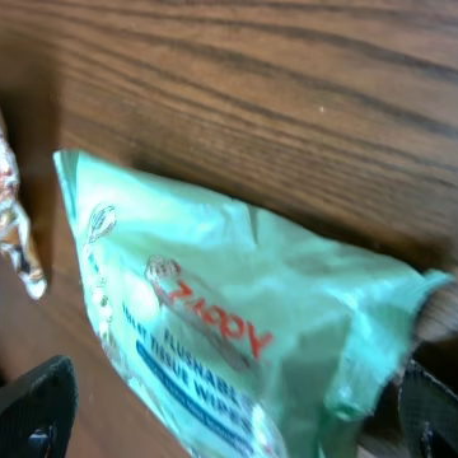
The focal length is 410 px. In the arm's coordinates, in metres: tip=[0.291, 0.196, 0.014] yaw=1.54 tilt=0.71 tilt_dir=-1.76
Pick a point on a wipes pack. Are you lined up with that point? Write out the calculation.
Wipes pack: at (229, 319)
Going straight down, the gripper lands at: (237, 378)
Gap right in the image ≈ -0.004 m
Gap up in the image ≈ 0.013 m
Image right, in the arm's axes = (cos(yaw), sin(yaw)) = (cos(1.54), sin(1.54)) = (0.031, 1.000)
Image up, in the arm's axes = (-sin(yaw), cos(yaw)) = (-1.000, 0.031)
Move = gap right · image right + gap up · image up = -0.004 · (0.031, 1.000) + 0.013 · (-1.000, 0.031) = (-0.013, -0.004) m
New position = tip + move = (0.291, 0.196) + (-0.013, -0.004) = (0.278, 0.192) m
Distance to move = √((-0.013)² + (-0.004)²) = 0.014 m
Lined up (within 0.02 m)? 0.014 < 0.02, so yes
